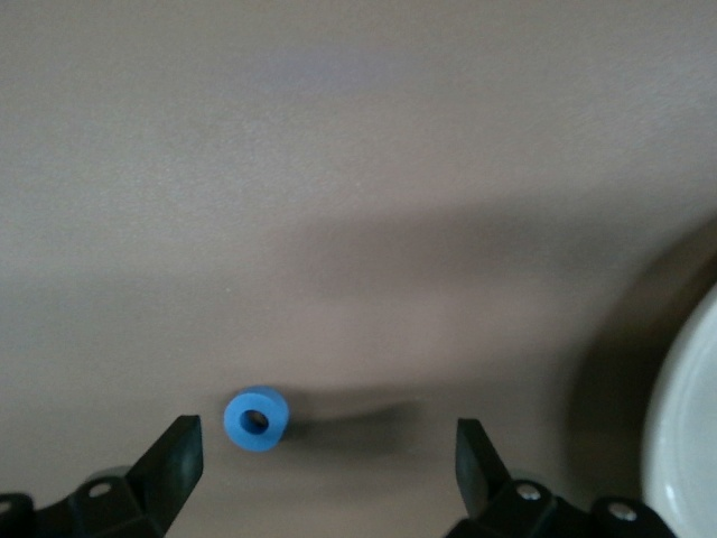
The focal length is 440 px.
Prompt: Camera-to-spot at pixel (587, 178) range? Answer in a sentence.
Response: Relative to the camera, the spot at pixel (587, 178) sits at a depth of 15.4 centimetres.

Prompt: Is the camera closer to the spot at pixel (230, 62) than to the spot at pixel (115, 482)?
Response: no

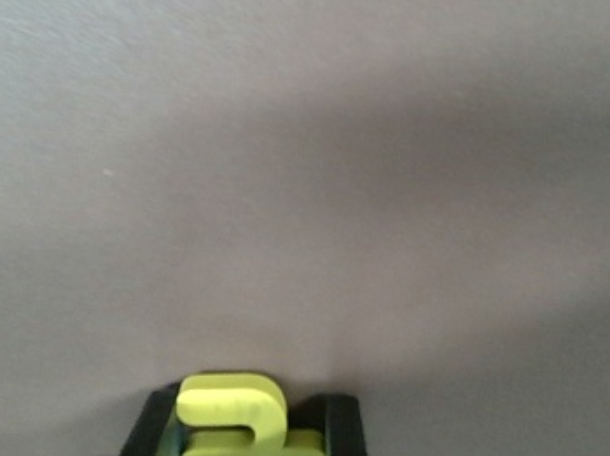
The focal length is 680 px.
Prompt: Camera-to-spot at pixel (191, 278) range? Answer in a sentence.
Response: Relative to the camera, the spot at pixel (191, 278) sits at a depth of 15.4 centimetres.

